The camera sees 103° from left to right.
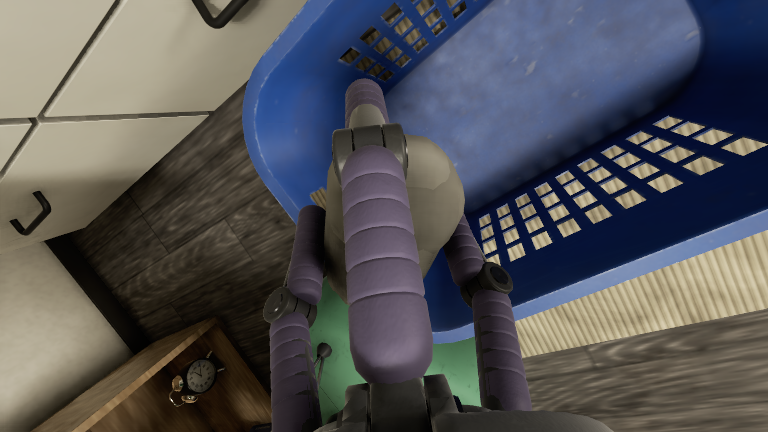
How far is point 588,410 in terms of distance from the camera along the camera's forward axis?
0.66m

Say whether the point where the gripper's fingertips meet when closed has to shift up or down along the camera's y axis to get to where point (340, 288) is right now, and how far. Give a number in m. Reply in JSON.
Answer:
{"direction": "down", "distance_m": 0.043}

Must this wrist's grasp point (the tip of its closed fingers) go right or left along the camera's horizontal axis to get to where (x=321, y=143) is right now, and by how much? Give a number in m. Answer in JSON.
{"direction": "left", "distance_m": 0.089}

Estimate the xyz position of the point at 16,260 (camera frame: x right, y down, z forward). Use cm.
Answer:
(-107.7, 13.0, 90.0)

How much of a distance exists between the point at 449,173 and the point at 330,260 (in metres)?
0.06

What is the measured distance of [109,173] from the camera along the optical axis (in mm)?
596

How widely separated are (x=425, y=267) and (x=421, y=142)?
0.05 meters

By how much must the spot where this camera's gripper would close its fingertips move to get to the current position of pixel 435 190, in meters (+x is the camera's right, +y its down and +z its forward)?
(0.021, 0.002, -0.030)

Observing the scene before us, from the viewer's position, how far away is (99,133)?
451 millimetres

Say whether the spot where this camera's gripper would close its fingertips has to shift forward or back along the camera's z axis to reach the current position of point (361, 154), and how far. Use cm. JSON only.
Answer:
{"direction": "back", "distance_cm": 6.9}

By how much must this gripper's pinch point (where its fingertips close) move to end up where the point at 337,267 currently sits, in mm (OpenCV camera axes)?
(-16, 32, -6)

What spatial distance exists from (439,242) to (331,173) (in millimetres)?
46

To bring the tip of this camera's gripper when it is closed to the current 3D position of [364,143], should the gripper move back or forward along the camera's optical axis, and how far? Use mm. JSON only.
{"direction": "back", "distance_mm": 66}

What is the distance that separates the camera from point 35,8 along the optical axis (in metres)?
0.24

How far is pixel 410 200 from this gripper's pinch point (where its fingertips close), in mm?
36

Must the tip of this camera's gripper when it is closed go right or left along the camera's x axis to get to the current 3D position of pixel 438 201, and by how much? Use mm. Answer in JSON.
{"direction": "right", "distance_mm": 22}

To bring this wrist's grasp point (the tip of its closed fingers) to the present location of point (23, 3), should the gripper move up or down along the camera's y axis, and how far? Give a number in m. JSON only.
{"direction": "up", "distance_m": 0.151}

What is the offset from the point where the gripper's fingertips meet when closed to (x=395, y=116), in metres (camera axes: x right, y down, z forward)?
(0.025, -0.172, 0.431)

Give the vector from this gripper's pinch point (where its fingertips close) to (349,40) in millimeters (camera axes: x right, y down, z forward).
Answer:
(-36, -190, 219)

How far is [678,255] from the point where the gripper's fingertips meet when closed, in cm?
30.1
